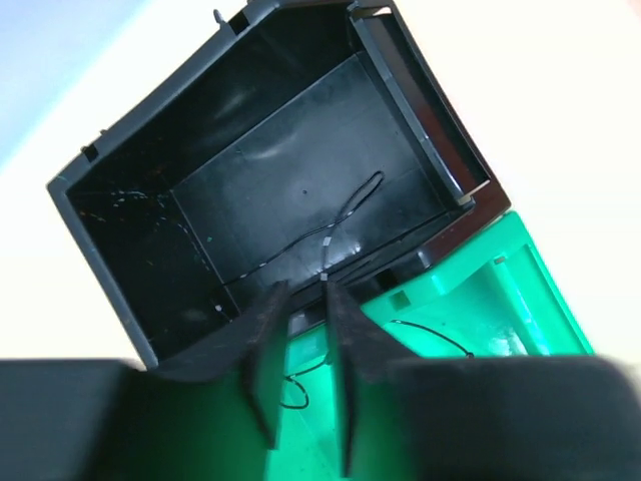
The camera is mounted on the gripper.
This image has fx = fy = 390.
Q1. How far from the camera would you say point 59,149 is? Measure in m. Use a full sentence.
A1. From the viewpoint of this photo, point 59,149 is 0.280 metres away.

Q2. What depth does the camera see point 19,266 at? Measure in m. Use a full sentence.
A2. The distance between the lens and point 19,266 is 0.309 metres.

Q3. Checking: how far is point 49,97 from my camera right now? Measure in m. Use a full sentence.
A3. Seen from the camera, point 49,97 lies at a depth of 0.255 metres.

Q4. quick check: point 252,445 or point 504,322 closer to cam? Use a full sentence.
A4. Out of point 252,445 and point 504,322, closest to the camera is point 252,445.

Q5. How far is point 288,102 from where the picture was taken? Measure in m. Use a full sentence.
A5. Point 288,102 sits 0.222 metres from the camera.

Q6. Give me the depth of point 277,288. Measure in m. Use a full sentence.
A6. From the lens, point 277,288 is about 0.136 metres away.

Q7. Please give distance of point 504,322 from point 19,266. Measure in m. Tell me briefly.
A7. Straight-line distance, point 504,322 to point 19,266: 0.355 metres.

